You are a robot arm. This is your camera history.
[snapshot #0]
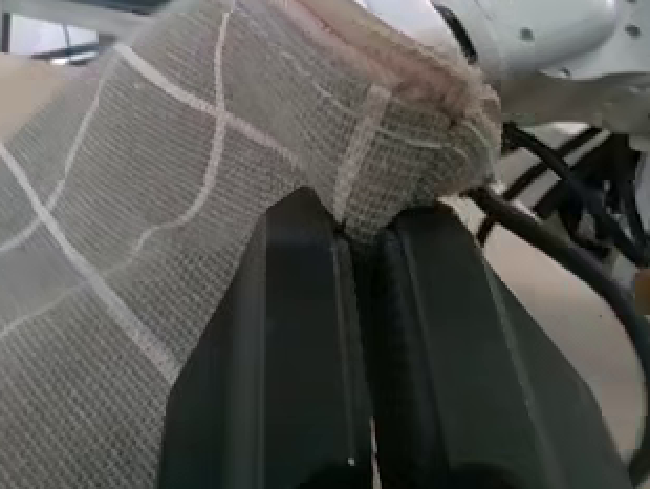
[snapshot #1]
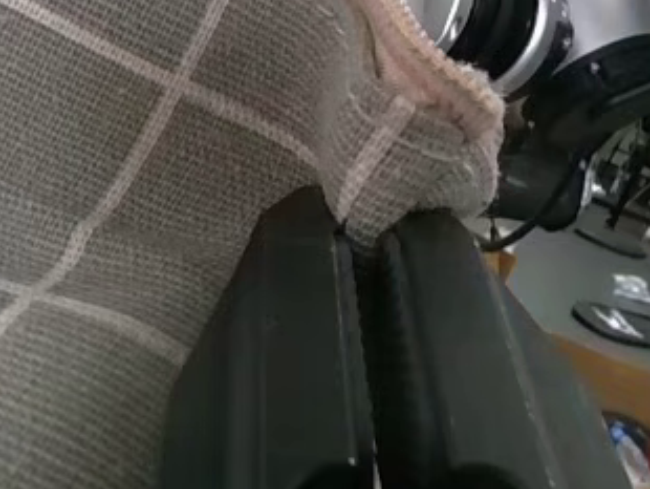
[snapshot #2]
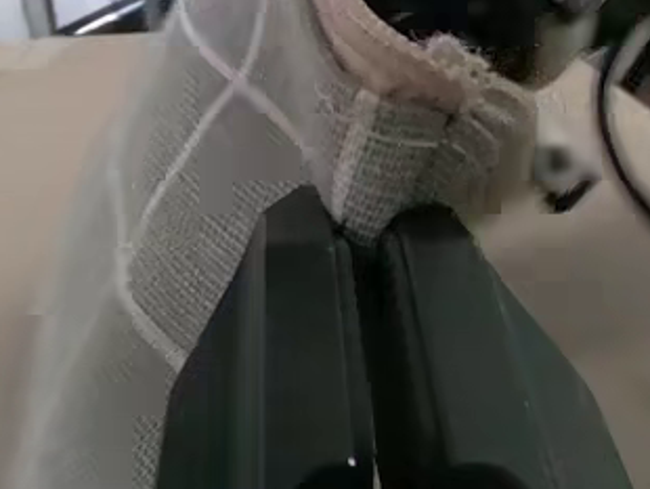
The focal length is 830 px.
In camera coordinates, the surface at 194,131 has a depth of 12.6 centimetres.
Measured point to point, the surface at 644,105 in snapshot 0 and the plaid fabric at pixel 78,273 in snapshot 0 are 26.2 centimetres apart.
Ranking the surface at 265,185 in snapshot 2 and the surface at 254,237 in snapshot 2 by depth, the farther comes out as the surface at 265,185 in snapshot 2.
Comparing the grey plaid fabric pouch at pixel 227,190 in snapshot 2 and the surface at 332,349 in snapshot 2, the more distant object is the grey plaid fabric pouch at pixel 227,190 in snapshot 2.
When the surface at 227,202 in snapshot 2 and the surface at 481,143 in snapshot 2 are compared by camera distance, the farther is the surface at 227,202 in snapshot 2.
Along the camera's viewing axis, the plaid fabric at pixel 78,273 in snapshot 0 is 12.6 centimetres out.
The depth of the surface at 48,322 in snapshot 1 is 9.2 centimetres.
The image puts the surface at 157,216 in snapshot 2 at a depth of 12.6 centimetres.
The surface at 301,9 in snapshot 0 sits 11.0 centimetres from the camera.
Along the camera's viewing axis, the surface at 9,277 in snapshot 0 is 14.3 centimetres out.
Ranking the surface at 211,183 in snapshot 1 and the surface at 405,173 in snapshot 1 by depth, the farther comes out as the surface at 211,183 in snapshot 1.
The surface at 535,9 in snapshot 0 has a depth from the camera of 30.7 centimetres.
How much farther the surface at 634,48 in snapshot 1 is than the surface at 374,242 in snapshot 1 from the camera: 24.6 centimetres.
